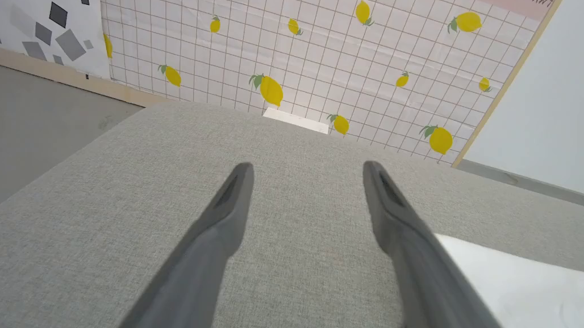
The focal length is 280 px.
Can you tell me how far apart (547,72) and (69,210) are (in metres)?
1.319

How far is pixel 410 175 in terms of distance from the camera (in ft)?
1.274

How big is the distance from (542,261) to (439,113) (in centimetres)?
67.4

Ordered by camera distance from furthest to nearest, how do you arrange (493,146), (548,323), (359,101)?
(493,146) > (359,101) > (548,323)

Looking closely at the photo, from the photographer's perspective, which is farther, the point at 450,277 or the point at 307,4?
the point at 307,4

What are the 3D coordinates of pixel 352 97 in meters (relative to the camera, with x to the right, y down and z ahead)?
(0.197, -0.218, 0.898)

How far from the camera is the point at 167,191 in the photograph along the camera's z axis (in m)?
0.275

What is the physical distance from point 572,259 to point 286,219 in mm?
341

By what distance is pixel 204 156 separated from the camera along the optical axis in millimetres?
332

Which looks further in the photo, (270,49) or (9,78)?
(9,78)

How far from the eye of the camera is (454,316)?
2.68 inches

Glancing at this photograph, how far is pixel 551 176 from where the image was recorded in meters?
1.126

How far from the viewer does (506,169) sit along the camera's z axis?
1141 mm

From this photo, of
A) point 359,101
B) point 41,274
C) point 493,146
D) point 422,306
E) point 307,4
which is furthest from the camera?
point 493,146

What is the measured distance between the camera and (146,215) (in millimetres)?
247

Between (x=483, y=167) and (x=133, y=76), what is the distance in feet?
4.659

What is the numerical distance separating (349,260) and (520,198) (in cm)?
33.1

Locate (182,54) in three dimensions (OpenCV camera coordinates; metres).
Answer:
(-0.363, -0.363, 0.911)

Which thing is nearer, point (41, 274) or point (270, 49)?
point (41, 274)

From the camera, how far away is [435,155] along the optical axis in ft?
3.127

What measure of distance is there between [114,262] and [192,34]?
83.8cm

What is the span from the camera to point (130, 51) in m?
0.931

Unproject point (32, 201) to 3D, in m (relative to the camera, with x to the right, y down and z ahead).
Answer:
(-0.219, 0.032, 0.233)
